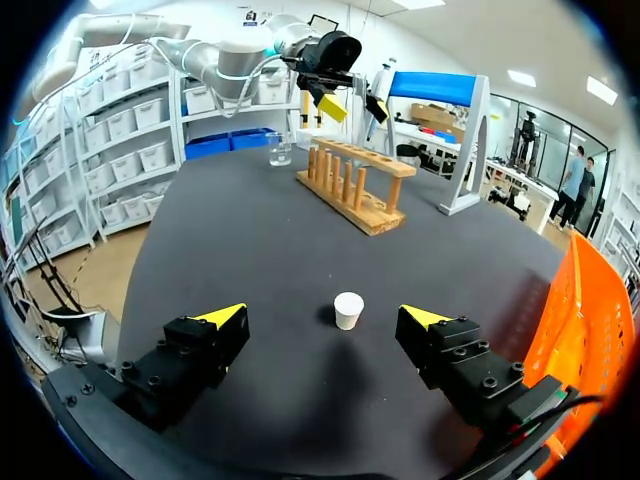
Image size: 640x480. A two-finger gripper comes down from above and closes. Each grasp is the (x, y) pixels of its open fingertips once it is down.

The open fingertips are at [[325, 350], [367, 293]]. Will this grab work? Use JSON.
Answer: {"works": true}

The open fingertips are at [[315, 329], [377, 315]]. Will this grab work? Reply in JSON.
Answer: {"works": true}

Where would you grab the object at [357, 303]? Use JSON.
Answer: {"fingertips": [[319, 312], [373, 322]]}

